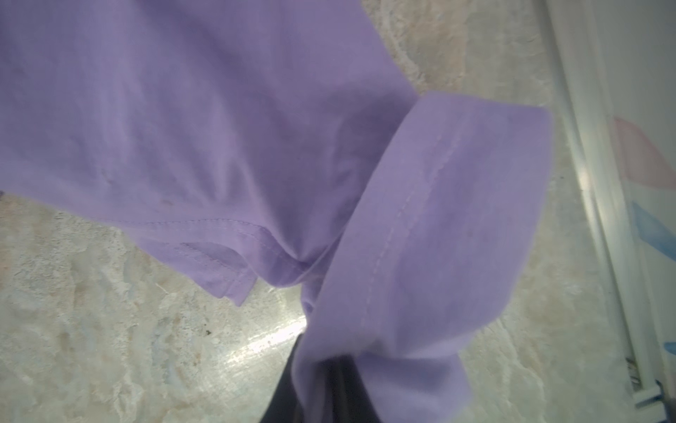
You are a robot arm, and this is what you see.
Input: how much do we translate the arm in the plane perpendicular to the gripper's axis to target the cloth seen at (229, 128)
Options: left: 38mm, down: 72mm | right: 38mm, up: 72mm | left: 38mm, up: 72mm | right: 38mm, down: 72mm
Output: left: 38mm, up: 72mm
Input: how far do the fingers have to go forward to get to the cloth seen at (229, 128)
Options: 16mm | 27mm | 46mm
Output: 46mm
